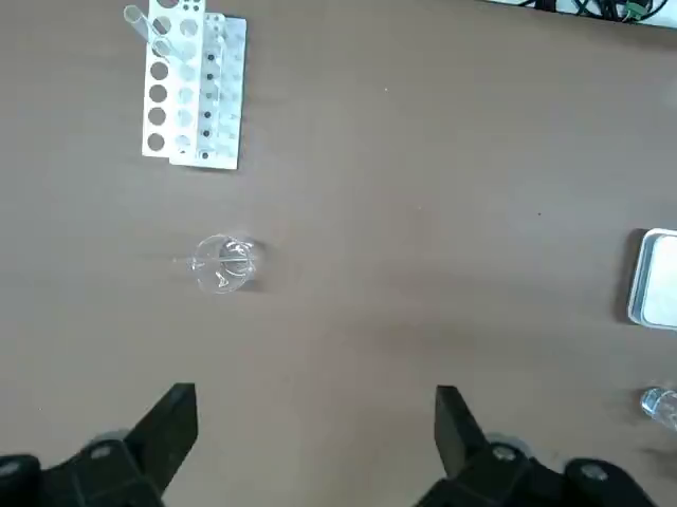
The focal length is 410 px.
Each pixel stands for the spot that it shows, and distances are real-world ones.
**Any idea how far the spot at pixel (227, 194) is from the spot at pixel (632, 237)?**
62.8 centimetres

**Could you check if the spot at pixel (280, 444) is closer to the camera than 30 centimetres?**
no

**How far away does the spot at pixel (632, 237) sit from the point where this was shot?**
63.4 centimetres

